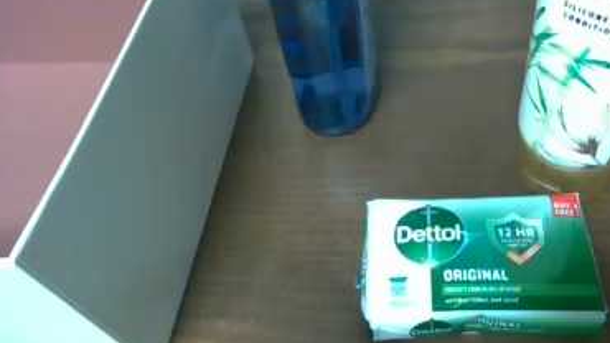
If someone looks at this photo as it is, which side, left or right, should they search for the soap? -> Right
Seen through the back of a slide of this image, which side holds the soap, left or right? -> Left
